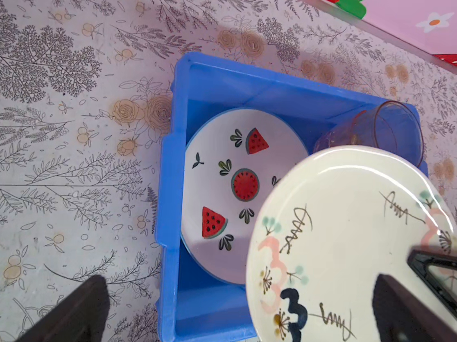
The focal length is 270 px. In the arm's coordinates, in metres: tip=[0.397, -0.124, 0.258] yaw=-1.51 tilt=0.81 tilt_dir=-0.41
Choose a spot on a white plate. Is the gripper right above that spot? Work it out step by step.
White plate: at (220, 160)
Going straight down, the gripper lands at: (160, 241)
Offset right in the picture ≈ 0.080 m
Offset up in the picture ≈ 0.077 m
Picture right, in the arm's axes = (cos(yaw), sin(yaw)) = (cos(-1.51), sin(-1.51)) = (0.061, -0.998)
Picture up, in the arm's axes = (-sin(yaw), cos(yaw)) = (0.998, 0.061)
Move = offset right × picture right + offset up × picture up = 0.080 × (0.061, -0.998) + 0.077 × (0.998, 0.061) = (0.082, -0.075) m
Goal = tip + move = (0.397, -0.124) + (0.082, -0.075) = (0.479, -0.199) m
Distance to move = √(0.082² + (-0.075)²) = 0.111 m
Lined up (within 0.02 m)? 0.111 ≥ 0.02, so no
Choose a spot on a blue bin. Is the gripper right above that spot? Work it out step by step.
Blue bin: at (201, 305)
Going straight down, the gripper lands at: (160, 241)
Offset right in the picture ≈ 0.053 m
Offset up in the picture ≈ -0.065 m
Picture right, in the arm's axes = (cos(yaw), sin(yaw)) = (cos(-1.51), sin(-1.51)) = (0.061, -0.998)
Picture up, in the arm's axes = (-sin(yaw), cos(yaw)) = (0.998, 0.061)
Move = offset right × picture right + offset up × picture up = 0.053 × (0.061, -0.998) + (-0.065) × (0.998, 0.061) = (-0.062, -0.057) m
Goal = tip + move = (0.397, -0.124) + (-0.062, -0.057) = (0.335, -0.181) m
Distance to move = √((-0.062)² + (-0.057)²) = 0.084 m
Lined up (within 0.02 m)? 0.084 ≥ 0.02, so no
